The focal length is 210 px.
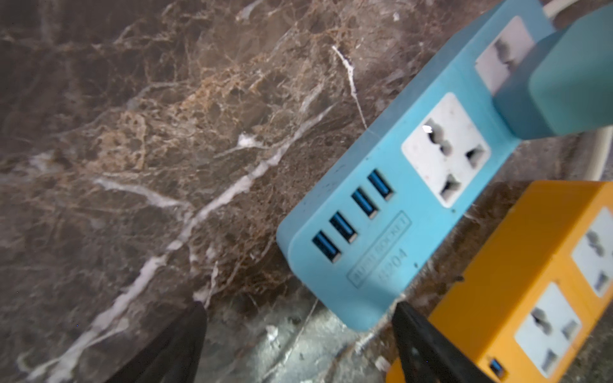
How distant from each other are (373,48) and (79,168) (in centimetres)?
15.0

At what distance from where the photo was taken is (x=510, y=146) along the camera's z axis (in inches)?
3.89

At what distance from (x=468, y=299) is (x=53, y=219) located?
0.20 m

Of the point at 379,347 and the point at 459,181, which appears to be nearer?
the point at 459,181

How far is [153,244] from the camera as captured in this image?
0.317 ft

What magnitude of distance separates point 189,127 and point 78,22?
0.188 feet

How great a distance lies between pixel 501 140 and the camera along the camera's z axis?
0.319 feet

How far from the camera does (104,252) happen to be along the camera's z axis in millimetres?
93

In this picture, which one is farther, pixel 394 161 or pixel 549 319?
pixel 549 319

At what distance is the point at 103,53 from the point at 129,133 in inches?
1.28

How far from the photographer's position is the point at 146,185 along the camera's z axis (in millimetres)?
95

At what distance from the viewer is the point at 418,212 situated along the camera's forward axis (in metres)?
0.09

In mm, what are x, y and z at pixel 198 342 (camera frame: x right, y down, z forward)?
(-40, 57, 85)

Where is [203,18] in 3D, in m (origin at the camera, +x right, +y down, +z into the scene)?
(-0.044, -0.074, 0.099)

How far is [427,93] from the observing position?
0.290 ft

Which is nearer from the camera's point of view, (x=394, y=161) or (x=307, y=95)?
(x=394, y=161)

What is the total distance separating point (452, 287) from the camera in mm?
131
